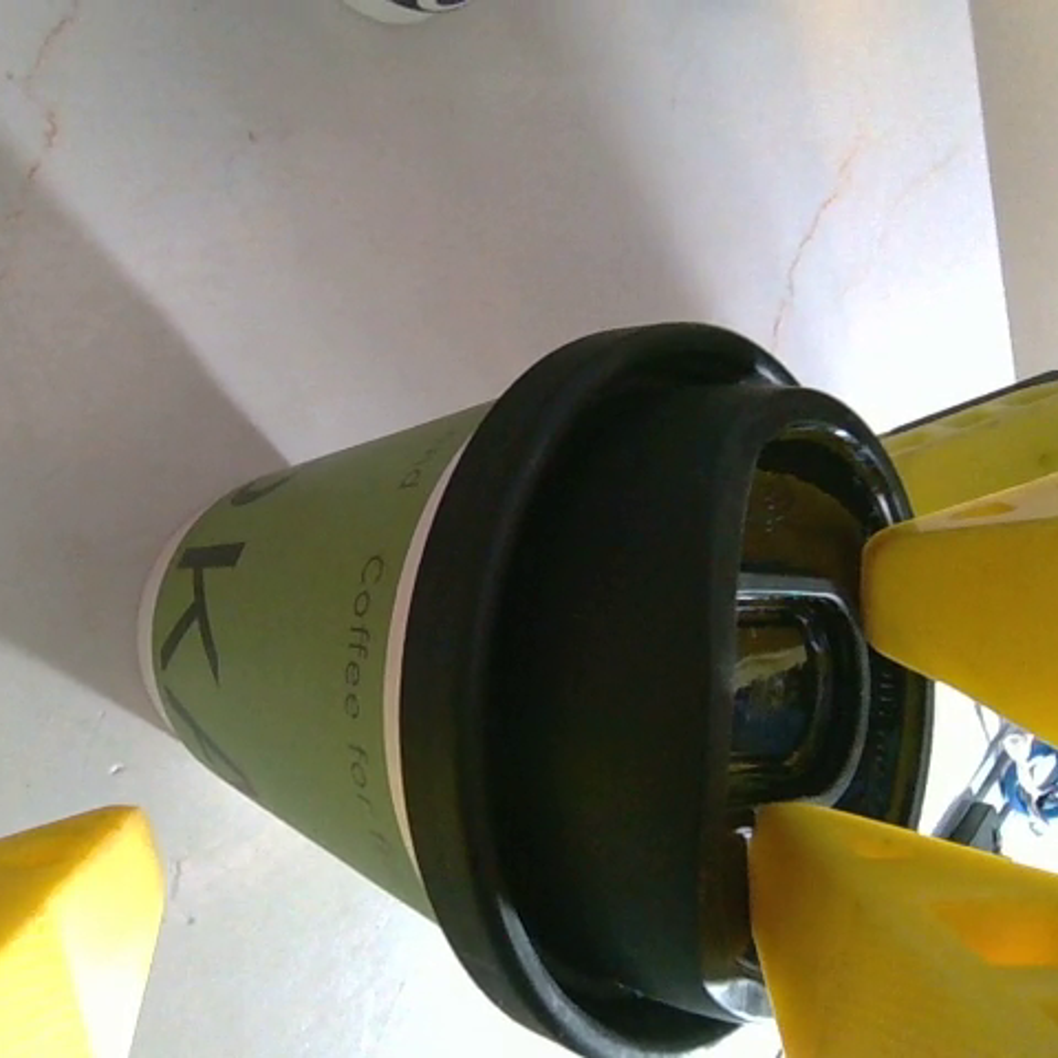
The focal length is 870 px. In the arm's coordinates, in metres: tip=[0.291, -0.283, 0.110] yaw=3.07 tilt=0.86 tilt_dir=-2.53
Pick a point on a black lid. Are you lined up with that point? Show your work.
Black lid: at (609, 662)
Spot straight below the gripper: (447, 850)
Gap right in the picture ≈ 0.000 m
Gap up in the picture ≈ 0.022 m
Picture right, in the arm's axes = (cos(yaw), sin(yaw)) = (cos(3.07), sin(3.07)) = (-0.997, 0.072)
Picture up, in the arm's axes = (-sin(yaw), cos(yaw)) = (-0.072, -0.997)
Move = gap right × picture right + gap up × picture up = 0.000 × (-0.997, 0.072) + 0.022 × (-0.072, -0.997) = (-0.002, -0.022) m
Goal = tip + move = (0.291, -0.283) + (-0.002, -0.022) = (0.289, -0.305) m
Distance to move = √((-0.002)² + (-0.022)²) = 0.022 m
Lined up (within 0.02 m)? 0.022 ≥ 0.02, so no
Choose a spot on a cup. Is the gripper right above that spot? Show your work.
Cup: at (322, 662)
Spot straight below the gripper: (447, 850)
Gap right in the picture ≈ -0.004 m
Gap up in the picture ≈ 0.020 m
Picture right, in the arm's axes = (cos(yaw), sin(yaw)) = (cos(3.07), sin(3.07)) = (-0.997, 0.072)
Picture up, in the arm's axes = (-sin(yaw), cos(yaw)) = (-0.072, -0.997)
Move = gap right × picture right + gap up × picture up = -0.004 × (-0.997, 0.072) + 0.020 × (-0.072, -0.997) = (0.003, -0.020) m
Goal = tip + move = (0.291, -0.283) + (0.003, -0.020) = (0.294, -0.303) m
Distance to move = √(0.003² + (-0.020)²) = 0.02022 m
Lined up (within 0.02 m)? 0.02022 ≥ 0.02, so no
